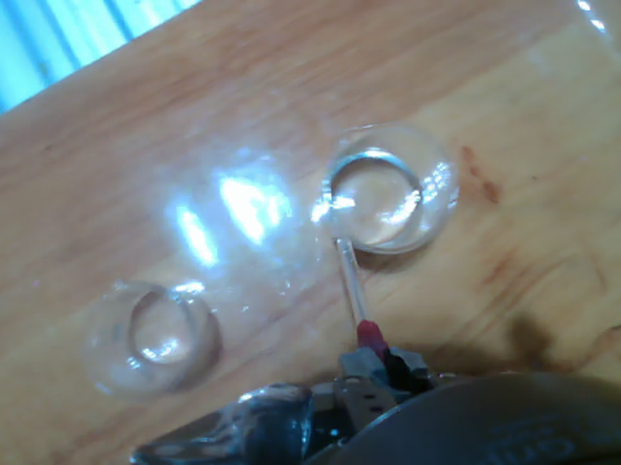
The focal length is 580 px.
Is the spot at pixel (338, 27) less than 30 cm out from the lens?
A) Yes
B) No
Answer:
B) No
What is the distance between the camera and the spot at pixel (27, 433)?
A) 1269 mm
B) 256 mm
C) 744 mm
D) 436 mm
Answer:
D) 436 mm
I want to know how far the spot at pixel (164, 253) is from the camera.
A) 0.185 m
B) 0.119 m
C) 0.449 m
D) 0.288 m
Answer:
C) 0.449 m
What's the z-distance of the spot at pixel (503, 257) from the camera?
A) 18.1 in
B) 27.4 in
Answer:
A) 18.1 in
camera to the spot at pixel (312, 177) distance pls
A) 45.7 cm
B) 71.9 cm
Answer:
A) 45.7 cm
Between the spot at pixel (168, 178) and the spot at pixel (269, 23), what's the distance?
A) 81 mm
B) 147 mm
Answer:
B) 147 mm
